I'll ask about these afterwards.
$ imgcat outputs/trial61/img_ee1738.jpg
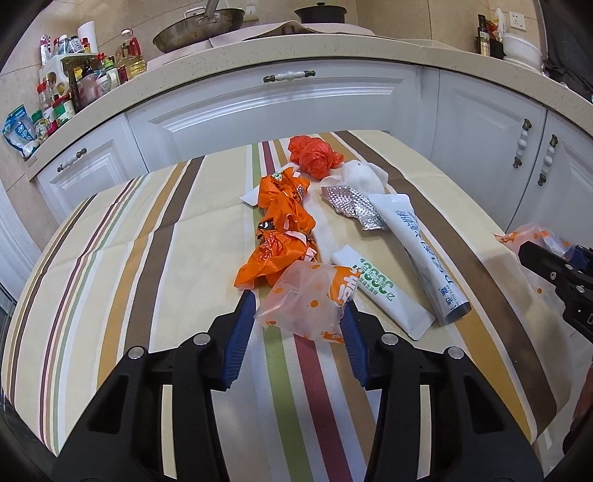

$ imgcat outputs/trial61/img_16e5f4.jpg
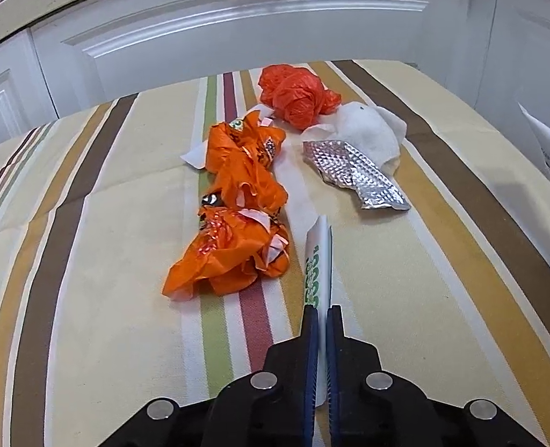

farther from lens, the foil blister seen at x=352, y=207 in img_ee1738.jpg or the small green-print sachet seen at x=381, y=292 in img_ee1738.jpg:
the foil blister
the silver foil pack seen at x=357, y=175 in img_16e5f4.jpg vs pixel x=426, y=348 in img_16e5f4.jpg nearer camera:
pixel x=426, y=348 in img_16e5f4.jpg
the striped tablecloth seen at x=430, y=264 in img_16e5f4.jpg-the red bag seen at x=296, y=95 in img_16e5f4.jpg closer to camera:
the striped tablecloth
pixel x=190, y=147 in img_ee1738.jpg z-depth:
47.2cm
